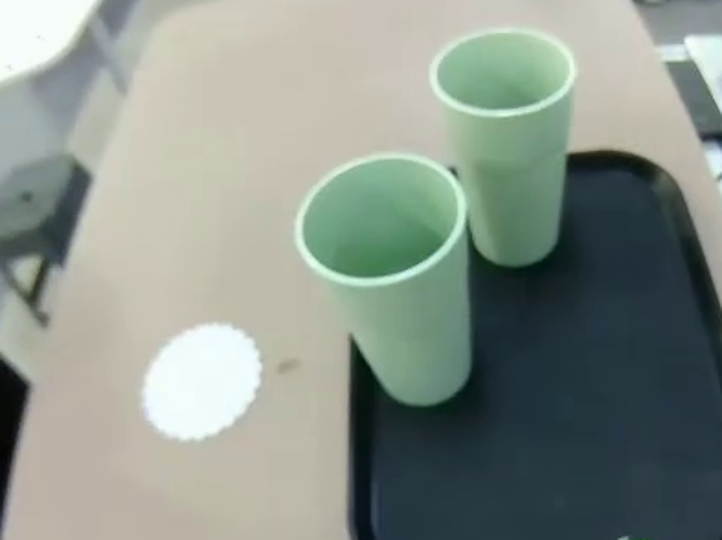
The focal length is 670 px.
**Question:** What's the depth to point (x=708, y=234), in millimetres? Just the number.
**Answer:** 474

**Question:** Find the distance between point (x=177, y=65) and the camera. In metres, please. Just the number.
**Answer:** 0.783

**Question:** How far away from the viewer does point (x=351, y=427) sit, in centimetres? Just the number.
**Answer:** 43.0

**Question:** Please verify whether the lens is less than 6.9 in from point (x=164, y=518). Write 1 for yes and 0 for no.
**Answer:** 0

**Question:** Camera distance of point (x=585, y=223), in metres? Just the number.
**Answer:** 0.504

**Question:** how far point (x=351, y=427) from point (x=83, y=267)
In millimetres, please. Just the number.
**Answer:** 333

